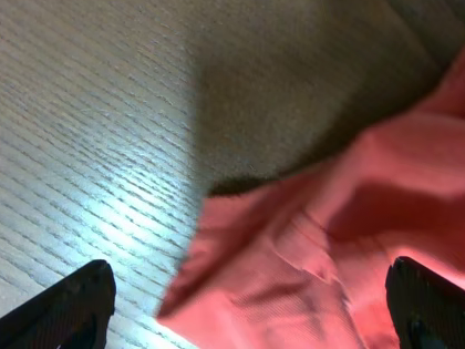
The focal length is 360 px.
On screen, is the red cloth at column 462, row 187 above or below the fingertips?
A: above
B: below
A

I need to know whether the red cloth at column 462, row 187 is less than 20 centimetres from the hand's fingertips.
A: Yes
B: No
A

